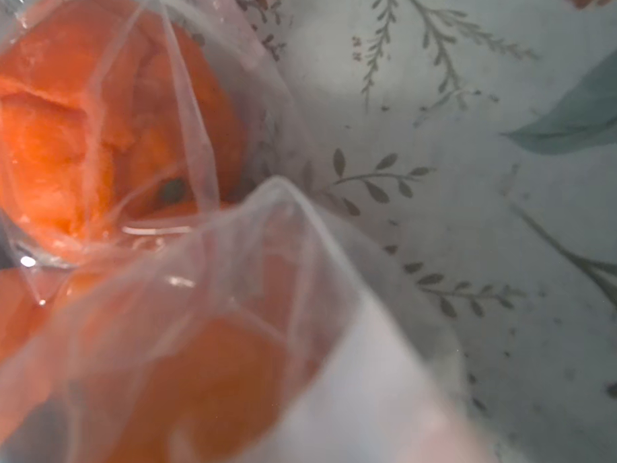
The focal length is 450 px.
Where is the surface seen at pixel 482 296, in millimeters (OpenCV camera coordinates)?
(38, 13, 116)

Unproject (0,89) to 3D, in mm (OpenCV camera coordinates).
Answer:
(-75, -32, 95)

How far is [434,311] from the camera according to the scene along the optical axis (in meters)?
0.12

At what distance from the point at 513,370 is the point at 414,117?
0.06 meters

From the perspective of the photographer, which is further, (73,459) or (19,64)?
(19,64)

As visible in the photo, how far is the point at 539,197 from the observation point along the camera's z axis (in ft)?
0.36

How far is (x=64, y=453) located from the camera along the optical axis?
72 mm

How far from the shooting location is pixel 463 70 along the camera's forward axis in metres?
0.11

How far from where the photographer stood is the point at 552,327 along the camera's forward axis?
0.363 ft

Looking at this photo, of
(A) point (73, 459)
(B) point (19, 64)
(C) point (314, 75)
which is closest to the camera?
(A) point (73, 459)

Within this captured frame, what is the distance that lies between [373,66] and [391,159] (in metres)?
0.02

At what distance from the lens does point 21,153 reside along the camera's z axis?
0.10 m

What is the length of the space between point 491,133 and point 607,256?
31 mm

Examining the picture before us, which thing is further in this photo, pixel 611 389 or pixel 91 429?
pixel 611 389

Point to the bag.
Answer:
(293, 336)

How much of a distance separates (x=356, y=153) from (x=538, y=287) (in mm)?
49

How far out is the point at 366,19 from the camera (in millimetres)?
121

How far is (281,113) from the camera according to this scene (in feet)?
0.44
